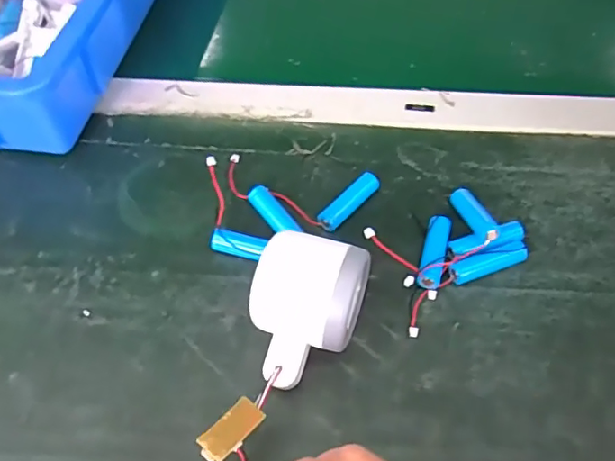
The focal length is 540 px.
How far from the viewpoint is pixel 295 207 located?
14.47 inches

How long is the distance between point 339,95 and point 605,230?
221mm

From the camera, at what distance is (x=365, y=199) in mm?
369

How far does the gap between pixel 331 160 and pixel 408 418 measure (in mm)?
192

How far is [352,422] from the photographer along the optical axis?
28.8 cm

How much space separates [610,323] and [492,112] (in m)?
0.19

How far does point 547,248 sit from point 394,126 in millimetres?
147

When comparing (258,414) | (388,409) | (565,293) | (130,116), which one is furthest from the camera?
(130,116)

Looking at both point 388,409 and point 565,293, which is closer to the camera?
point 388,409

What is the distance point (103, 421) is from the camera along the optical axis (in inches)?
11.63

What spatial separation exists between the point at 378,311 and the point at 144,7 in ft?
1.13

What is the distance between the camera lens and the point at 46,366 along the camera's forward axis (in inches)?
12.34

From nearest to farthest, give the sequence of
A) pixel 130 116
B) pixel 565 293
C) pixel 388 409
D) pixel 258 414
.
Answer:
pixel 258 414 < pixel 388 409 < pixel 565 293 < pixel 130 116

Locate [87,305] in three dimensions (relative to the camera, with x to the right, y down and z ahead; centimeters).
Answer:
(-13.3, 4.6, 33.4)

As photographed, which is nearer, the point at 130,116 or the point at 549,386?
the point at 549,386

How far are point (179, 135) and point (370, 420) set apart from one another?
24.9cm

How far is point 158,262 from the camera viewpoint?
35.1 cm

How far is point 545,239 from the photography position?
0.35 metres

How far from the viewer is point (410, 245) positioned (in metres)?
0.36

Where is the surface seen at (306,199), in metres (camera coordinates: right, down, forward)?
(0.000, -0.022, 0.380)

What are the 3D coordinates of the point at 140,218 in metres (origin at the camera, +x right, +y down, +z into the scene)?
(-0.112, -0.008, 0.370)

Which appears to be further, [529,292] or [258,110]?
[258,110]

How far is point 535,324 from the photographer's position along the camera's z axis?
32.0cm
